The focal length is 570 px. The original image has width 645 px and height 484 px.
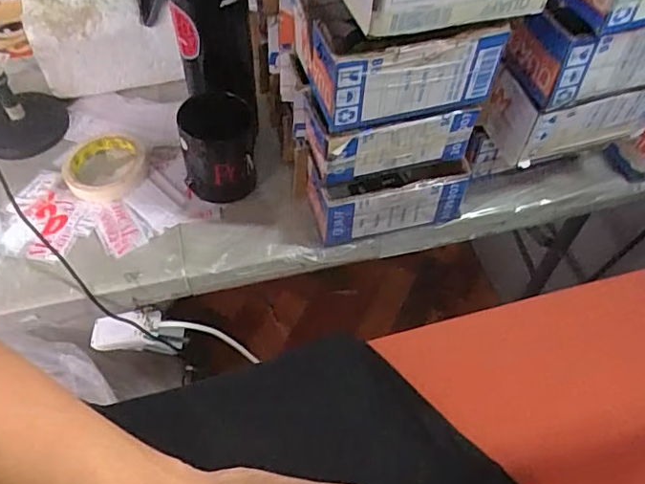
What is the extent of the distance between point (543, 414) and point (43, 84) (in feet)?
2.39

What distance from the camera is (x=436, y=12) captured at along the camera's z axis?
0.41 meters

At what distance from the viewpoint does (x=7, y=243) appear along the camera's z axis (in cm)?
62.3

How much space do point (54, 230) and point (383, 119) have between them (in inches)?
15.51

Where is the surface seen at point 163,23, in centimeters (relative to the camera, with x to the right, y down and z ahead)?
(-19.3, -26.5, 69.1)

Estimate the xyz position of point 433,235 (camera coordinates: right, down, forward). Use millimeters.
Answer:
(126, -7, 651)

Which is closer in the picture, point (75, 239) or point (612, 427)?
point (612, 427)

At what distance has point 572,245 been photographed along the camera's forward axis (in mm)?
889

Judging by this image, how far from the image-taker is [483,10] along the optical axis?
0.43 meters

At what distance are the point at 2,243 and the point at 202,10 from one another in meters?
0.33

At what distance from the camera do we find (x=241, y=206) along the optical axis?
2.159 ft

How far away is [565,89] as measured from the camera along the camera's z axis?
50.1 centimetres

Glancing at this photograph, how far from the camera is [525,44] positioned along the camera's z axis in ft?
1.70

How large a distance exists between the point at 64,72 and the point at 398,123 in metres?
0.47

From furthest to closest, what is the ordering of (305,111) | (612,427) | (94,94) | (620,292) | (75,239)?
(94,94), (75,239), (305,111), (620,292), (612,427)

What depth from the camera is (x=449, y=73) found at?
471 millimetres

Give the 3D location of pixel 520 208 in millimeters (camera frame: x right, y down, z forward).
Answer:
(228, -39, 660)

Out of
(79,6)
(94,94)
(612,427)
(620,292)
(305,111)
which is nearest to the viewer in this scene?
(612,427)

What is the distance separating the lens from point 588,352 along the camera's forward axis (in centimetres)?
41.1

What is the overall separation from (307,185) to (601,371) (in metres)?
0.35

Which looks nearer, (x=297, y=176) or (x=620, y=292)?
(x=620, y=292)

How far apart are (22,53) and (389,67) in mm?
643
